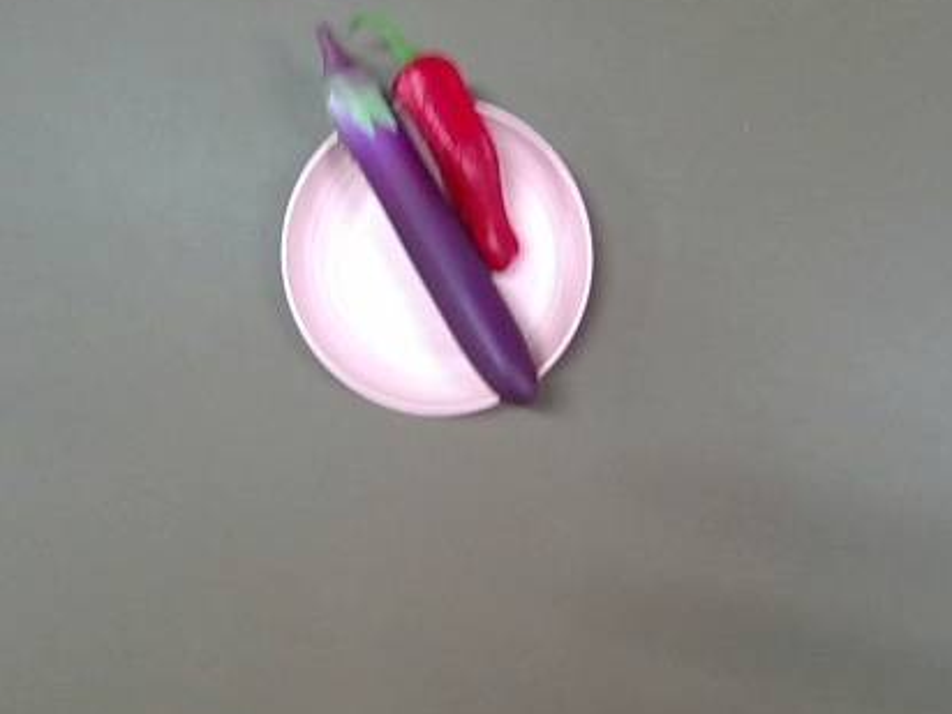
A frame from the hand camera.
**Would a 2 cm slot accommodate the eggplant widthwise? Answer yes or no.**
No.

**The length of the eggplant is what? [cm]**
Approximately 26.1 cm.

